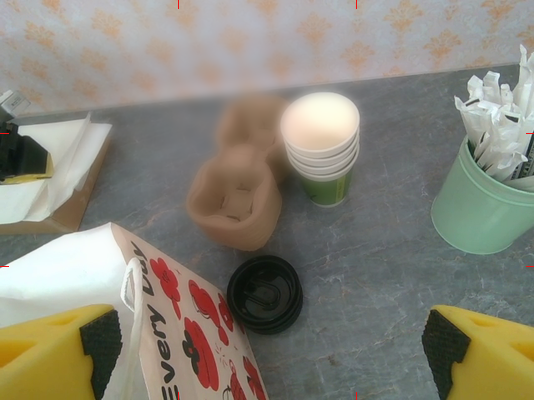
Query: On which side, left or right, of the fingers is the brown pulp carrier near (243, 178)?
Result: left
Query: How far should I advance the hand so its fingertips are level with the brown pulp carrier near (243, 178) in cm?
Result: 33.7 cm
